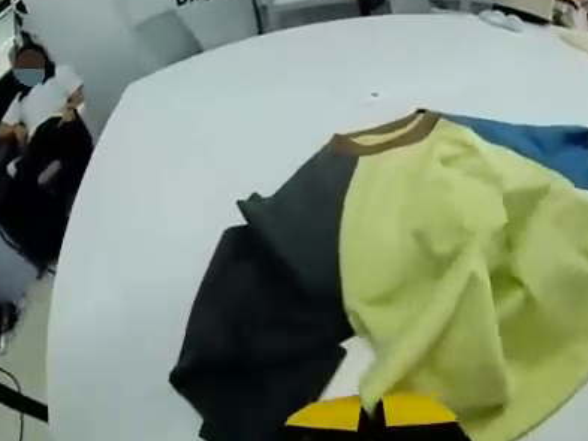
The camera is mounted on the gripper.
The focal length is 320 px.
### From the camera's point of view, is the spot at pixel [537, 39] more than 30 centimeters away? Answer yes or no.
Yes

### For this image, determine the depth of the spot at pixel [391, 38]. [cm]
Depth: 65.3 centimeters.

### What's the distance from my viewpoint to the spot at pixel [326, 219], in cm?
The camera is 27.2 centimeters from the spot at pixel [326, 219].

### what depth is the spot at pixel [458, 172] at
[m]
Around 0.281 meters.

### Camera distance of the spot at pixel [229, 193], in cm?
It's 33.0 centimeters away.

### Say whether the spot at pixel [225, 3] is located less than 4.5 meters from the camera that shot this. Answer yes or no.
Yes

